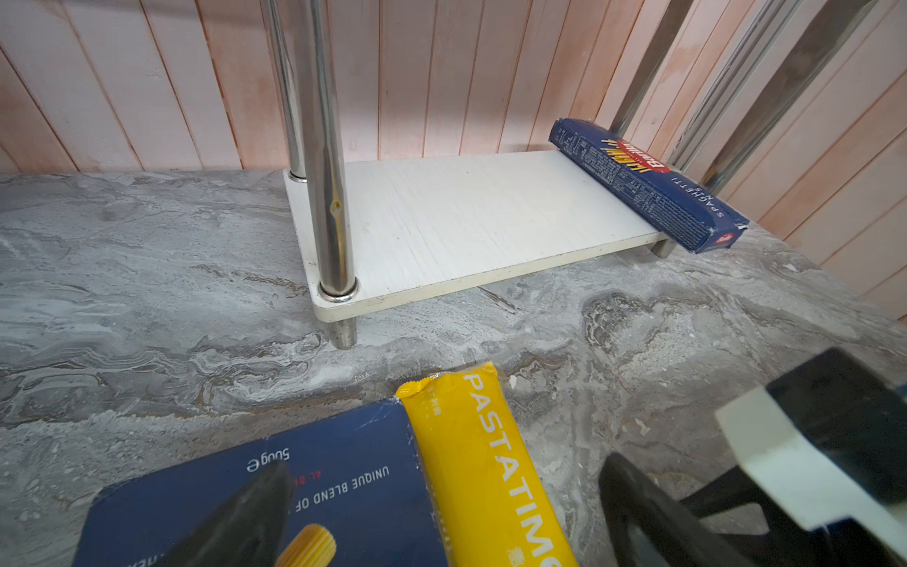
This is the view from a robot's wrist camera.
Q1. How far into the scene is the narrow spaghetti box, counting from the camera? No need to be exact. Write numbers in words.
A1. Three hundred eighty millimetres.

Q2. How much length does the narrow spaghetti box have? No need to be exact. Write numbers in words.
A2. Two hundred seventy-four millimetres.

